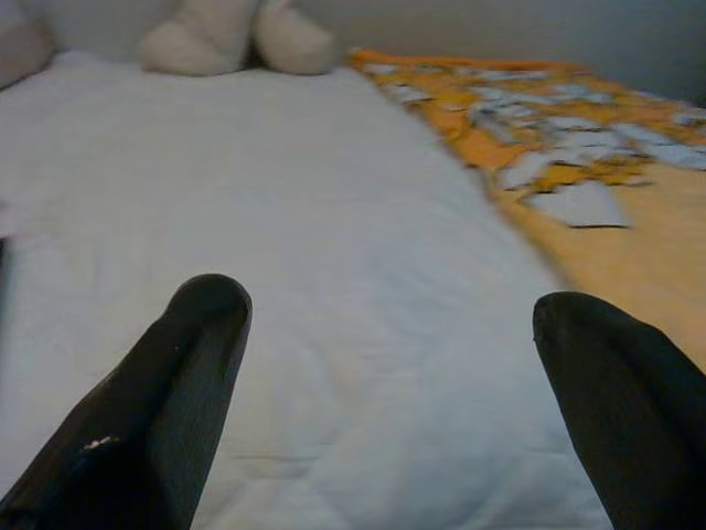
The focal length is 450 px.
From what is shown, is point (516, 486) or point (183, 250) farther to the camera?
point (183, 250)

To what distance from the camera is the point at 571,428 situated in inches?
3.48

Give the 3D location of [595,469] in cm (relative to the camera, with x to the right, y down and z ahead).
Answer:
(4.3, 3.7, 8.0)

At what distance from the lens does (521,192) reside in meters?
0.565

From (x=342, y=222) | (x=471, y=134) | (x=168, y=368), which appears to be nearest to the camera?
(x=168, y=368)

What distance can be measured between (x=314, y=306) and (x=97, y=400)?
1.050 feet

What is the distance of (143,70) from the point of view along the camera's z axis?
3.508 ft

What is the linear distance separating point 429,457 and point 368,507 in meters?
0.049

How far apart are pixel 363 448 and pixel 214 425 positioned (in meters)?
0.223

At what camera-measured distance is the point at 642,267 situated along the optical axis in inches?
17.38

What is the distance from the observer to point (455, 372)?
1.097 feet

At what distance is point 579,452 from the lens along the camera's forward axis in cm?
8.6

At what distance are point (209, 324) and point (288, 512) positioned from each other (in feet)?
0.741

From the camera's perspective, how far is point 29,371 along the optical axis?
301 millimetres

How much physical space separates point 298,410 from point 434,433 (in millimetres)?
92

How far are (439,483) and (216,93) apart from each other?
879 mm

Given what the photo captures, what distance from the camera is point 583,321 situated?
85mm

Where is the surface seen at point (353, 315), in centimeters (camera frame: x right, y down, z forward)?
(-0.2, 4.1, 37.5)

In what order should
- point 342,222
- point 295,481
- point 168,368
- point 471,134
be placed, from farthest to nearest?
point 471,134 → point 342,222 → point 295,481 → point 168,368

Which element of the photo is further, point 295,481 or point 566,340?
point 295,481

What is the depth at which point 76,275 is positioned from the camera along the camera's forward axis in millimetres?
390

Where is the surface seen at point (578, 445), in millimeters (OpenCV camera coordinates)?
(43, 35, 86)
